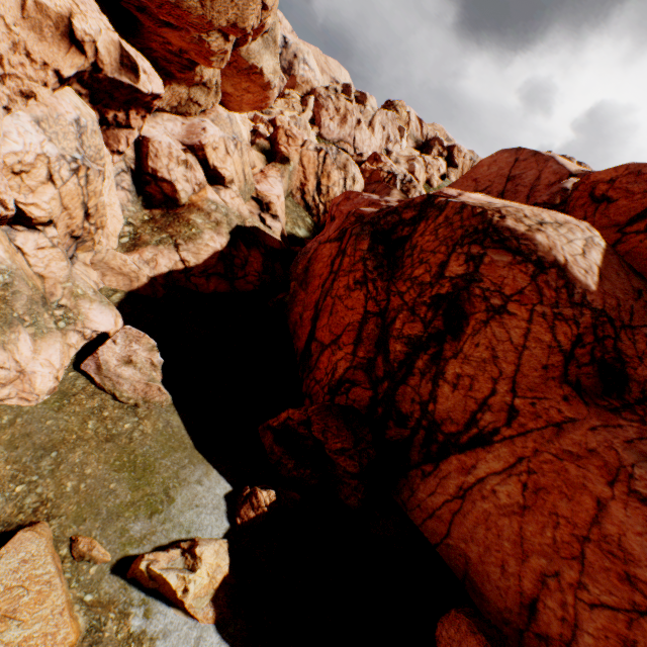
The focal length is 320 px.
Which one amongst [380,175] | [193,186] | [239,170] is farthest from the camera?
[380,175]

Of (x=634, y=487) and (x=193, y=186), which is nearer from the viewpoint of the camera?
(x=634, y=487)

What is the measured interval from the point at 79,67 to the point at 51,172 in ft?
13.6

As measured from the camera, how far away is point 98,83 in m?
13.0

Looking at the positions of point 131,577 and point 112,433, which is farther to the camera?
point 112,433

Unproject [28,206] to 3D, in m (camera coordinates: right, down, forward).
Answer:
(-9.61, -3.81, 10.55)

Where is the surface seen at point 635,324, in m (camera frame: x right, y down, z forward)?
(10.63, 0.02, 11.03)

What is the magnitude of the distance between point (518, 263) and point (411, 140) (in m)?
67.3

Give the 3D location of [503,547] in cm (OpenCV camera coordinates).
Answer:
(595, 738, 1066)

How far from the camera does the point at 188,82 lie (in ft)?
68.0

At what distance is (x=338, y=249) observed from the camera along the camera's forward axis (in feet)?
58.1

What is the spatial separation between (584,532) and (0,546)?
15.5 meters

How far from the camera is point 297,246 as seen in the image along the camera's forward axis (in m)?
30.4

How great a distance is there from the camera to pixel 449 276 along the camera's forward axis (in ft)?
40.5

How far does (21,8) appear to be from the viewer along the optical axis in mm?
8969

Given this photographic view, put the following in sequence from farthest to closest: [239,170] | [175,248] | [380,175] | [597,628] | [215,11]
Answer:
[380,175] > [239,170] > [175,248] > [215,11] > [597,628]

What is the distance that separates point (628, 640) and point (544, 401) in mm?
6192

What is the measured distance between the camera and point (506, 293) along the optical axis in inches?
453

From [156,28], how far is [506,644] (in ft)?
87.9

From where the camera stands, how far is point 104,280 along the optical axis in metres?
15.9

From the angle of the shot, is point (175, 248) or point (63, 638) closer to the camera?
point (63, 638)

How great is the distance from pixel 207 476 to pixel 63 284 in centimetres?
909

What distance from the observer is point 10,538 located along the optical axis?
7785 mm
